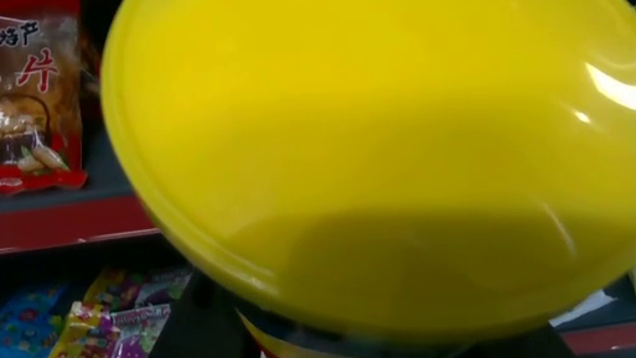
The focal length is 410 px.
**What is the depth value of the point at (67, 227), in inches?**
15.2

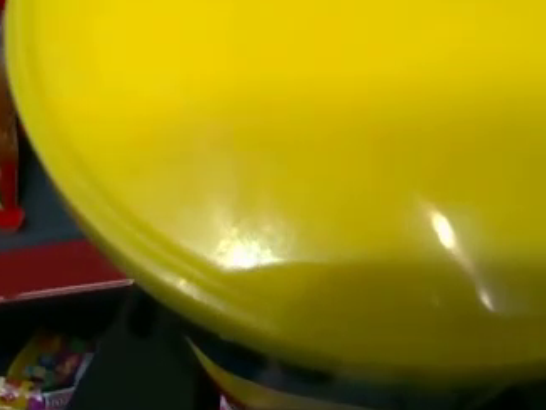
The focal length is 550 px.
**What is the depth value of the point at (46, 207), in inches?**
18.1

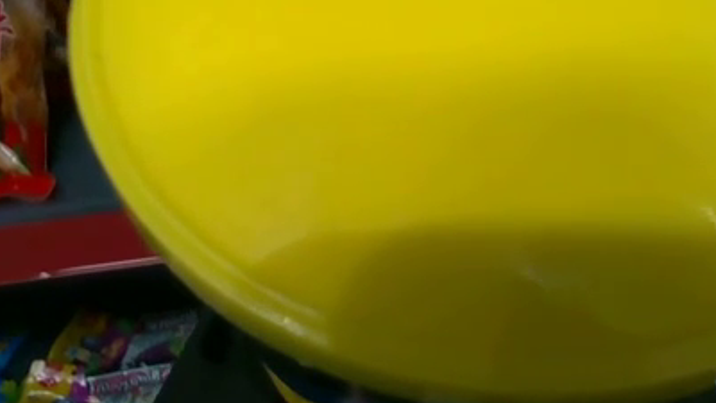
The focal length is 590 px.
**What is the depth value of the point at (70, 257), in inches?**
15.7

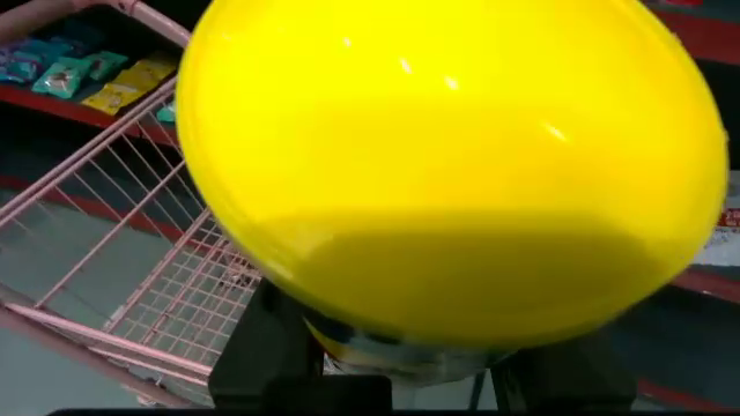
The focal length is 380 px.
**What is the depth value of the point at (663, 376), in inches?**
39.2

